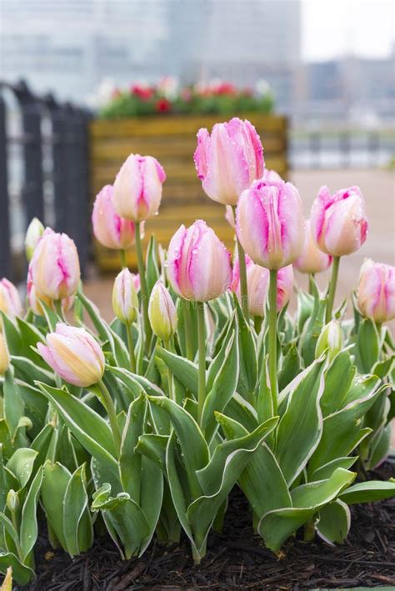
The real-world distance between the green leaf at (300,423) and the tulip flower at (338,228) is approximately 17 cm.
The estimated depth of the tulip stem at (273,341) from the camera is 103 cm.
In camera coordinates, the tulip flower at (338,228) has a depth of 109 cm.
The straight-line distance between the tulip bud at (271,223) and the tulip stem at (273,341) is 11 cm.
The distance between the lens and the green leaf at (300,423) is 106 cm.
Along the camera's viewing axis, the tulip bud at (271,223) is 96 cm out.
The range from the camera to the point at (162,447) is 105 cm.
